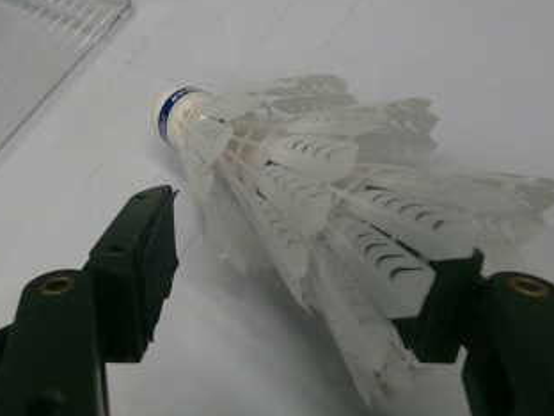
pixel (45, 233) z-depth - 16 cm.
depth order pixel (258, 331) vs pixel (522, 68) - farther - Pixel (522, 68).
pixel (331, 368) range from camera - 12 cm.
